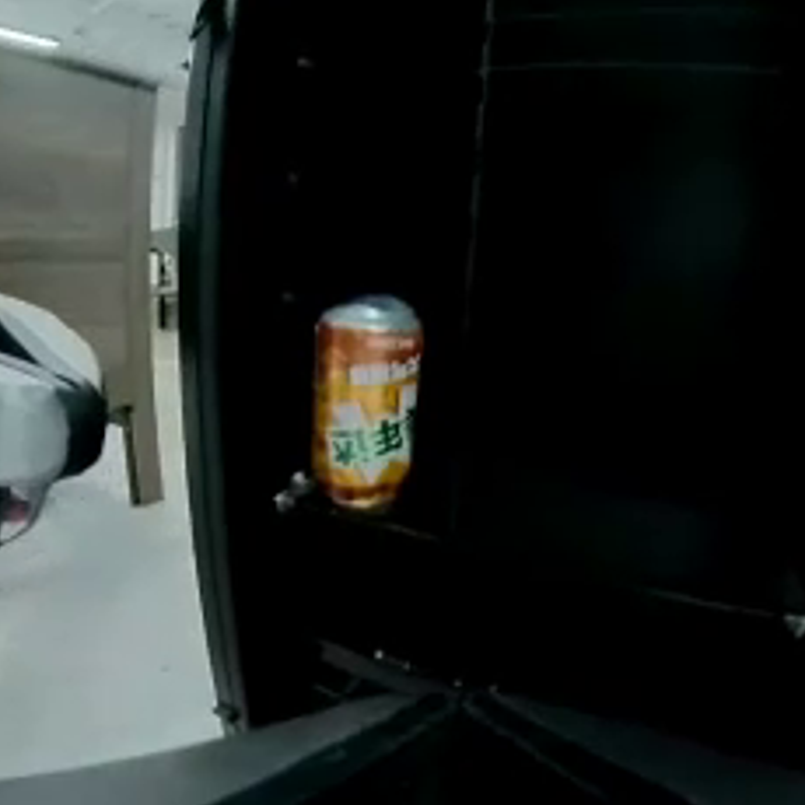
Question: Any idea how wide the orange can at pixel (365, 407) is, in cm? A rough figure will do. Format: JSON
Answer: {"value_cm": 6}

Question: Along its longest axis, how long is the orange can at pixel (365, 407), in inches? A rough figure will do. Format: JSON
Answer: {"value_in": 5}

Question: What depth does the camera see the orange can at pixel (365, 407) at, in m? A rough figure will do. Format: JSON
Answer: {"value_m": 0.29}

